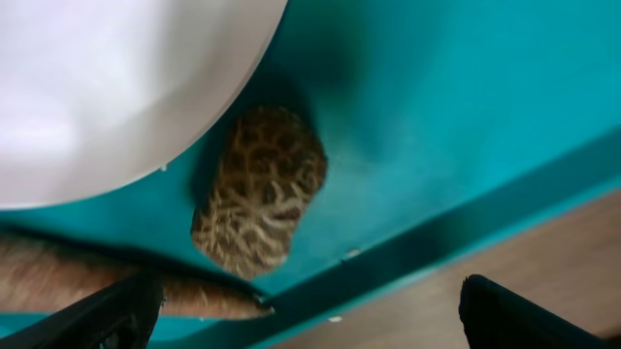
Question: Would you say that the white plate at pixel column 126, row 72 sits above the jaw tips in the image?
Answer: Yes.

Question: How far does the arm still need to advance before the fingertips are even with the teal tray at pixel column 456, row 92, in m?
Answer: 0.046 metres.

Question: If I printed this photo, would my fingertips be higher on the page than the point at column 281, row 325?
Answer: Yes.

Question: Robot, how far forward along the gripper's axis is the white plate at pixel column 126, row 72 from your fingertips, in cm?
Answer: 3.0 centimetres.

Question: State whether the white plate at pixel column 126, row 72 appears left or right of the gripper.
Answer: Left.

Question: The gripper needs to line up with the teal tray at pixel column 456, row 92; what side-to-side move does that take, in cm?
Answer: Right by 5.4 centimetres.

